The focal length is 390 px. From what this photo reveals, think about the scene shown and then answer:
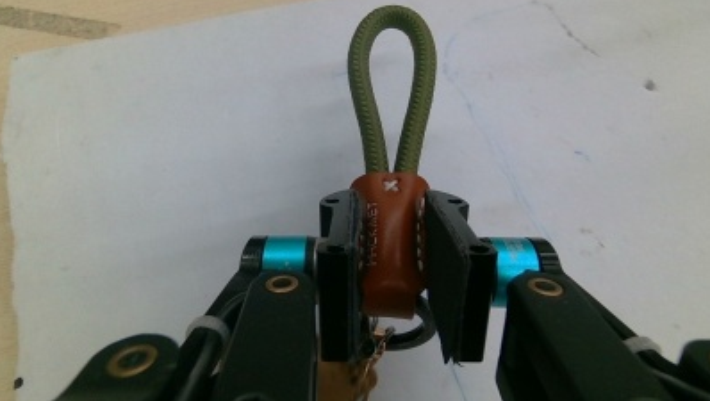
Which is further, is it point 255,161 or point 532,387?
point 255,161

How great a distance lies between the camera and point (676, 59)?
0.190m

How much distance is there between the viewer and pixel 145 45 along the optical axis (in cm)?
17.0

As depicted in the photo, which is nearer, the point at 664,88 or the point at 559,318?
the point at 559,318

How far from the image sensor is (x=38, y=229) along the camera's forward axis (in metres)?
0.136

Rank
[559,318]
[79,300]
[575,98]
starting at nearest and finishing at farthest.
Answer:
[559,318], [79,300], [575,98]

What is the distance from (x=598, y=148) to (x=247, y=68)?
0.156 metres

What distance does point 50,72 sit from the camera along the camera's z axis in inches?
6.35

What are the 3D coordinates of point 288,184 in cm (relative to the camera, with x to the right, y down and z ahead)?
(-2.6, -0.6, 14.9)

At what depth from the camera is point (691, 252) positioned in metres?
0.151

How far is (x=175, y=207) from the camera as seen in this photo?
0.467ft

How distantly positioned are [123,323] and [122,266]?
2.0cm

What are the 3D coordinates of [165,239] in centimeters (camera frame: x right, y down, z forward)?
(-6.8, 1.4, 13.8)

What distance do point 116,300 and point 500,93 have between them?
17.3 cm

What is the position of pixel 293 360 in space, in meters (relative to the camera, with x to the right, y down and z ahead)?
(-0.008, 0.022, 0.052)

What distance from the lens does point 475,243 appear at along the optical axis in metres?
0.076

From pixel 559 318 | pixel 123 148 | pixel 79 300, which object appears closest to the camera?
pixel 559 318

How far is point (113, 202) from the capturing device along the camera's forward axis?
0.141 metres

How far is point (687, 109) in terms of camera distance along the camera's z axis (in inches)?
7.04

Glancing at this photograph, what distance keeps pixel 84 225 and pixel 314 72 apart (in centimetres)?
10.8

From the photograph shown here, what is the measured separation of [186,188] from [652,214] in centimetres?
18.5

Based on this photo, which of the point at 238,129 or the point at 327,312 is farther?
the point at 238,129

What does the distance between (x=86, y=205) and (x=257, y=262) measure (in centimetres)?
9.6
